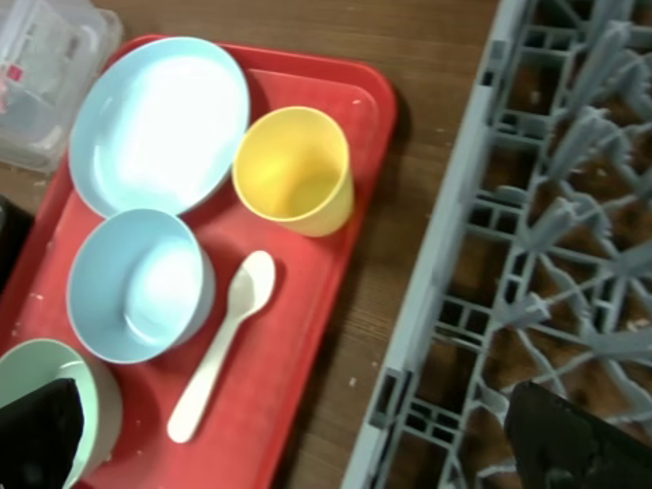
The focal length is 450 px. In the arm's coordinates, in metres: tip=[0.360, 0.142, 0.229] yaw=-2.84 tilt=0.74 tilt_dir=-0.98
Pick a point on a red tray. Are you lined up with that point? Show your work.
Red tray: at (226, 460)
Spot straight below the gripper: (381, 378)
Gap right in the image ≈ -0.114 m
Gap up in the image ≈ -0.060 m
Image right, in the arm's axes = (cos(yaw), sin(yaw)) = (cos(-2.84), sin(-2.84)) = (-0.955, -0.297)
Image up, in the arm's axes = (-sin(yaw), cos(yaw)) = (0.297, -0.955)
Move = gap right × image right + gap up × image up = -0.114 × (-0.955, -0.297) + (-0.060) × (0.297, -0.955) = (0.091, 0.091) m
New position = tip + move = (0.360, 0.142) + (0.091, 0.091) = (0.451, 0.233) m
Length of the move = √(0.091² + 0.091²) = 0.129 m
Lined up (within 0.02 m)? 0.129 ≥ 0.02, so no
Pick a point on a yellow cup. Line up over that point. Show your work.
Yellow cup: at (291, 175)
Spot straight below the gripper: (381, 378)
Gap right in the image ≈ -0.058 m
Gap up in the image ≈ 0.146 m
Image right, in the arm's axes = (cos(yaw), sin(yaw)) = (cos(-2.84), sin(-2.84)) = (-0.955, -0.297)
Image up, in the arm's axes = (-sin(yaw), cos(yaw)) = (0.297, -0.955)
Move = gap right × image right + gap up × image up = -0.058 × (-0.955, -0.297) + 0.146 × (0.297, -0.955) = (0.099, -0.122) m
New position = tip + move = (0.360, 0.142) + (0.099, -0.122) = (0.459, 0.020) m
Length of the move = √(0.099² + (-0.122)²) = 0.157 m
Lined up before the move (within 0.02 m)? 0.157 ≥ 0.02, so no
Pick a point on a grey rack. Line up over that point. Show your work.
Grey rack: at (565, 32)
Spot straight below the gripper: (381, 378)
Gap right in the image ≈ 0.144 m
Gap up in the image ≈ 0.238 m
Image right, in the arm's axes = (cos(yaw), sin(yaw)) = (cos(-2.84), sin(-2.84)) = (-0.955, -0.297)
Image up, in the arm's axes = (-sin(yaw), cos(yaw)) = (0.297, -0.955)
Move = gap right × image right + gap up × image up = 0.144 × (-0.955, -0.297) + 0.238 × (0.297, -0.955) = (-0.067, -0.270) m
New position = tip + move = (0.360, 0.142) + (-0.067, -0.270) = (0.293, -0.128) m
Length of the move = √((-0.067)² + (-0.270)²) = 0.278 m
Lined up before the move (within 0.02 m)? 0.278 ≥ 0.02, so no
